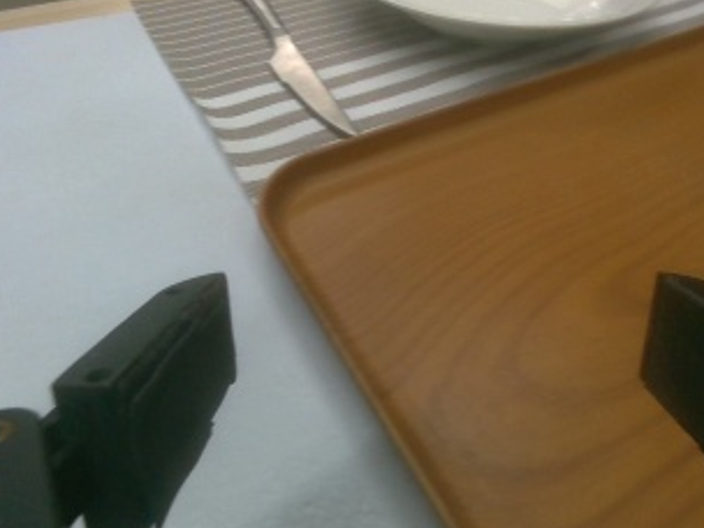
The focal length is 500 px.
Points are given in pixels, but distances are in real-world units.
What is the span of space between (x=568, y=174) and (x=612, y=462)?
128mm

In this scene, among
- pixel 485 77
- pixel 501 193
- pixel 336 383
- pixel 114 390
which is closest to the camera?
pixel 114 390

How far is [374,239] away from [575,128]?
4.95 inches

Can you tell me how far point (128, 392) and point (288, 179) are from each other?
0.16 meters

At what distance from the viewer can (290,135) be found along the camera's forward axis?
24.9 cm

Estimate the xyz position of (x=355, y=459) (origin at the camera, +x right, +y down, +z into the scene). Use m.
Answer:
(0.001, 0.058, 0.148)

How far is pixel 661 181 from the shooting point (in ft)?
0.71

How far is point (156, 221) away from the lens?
0.21 meters

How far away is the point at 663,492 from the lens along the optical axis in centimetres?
13.3

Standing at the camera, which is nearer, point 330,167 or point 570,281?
point 570,281

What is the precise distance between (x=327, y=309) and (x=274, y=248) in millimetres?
29

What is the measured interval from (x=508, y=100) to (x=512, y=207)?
0.244ft

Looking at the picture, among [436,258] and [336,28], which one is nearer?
[436,258]

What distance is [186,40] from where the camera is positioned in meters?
0.32

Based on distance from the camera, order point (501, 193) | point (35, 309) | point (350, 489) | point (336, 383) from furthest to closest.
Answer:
point (501, 193), point (35, 309), point (336, 383), point (350, 489)

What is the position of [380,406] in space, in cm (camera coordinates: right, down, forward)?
(0.8, 4.1, 14.3)

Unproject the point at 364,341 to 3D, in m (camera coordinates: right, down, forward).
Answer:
(0.004, 0.026, 0.168)

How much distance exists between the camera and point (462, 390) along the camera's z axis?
156mm

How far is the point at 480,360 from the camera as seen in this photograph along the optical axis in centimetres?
16.2

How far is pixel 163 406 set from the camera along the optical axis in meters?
0.07

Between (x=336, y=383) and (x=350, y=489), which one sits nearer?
(x=350, y=489)

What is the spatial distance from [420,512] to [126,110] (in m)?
0.24

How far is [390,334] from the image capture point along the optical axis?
0.557 ft
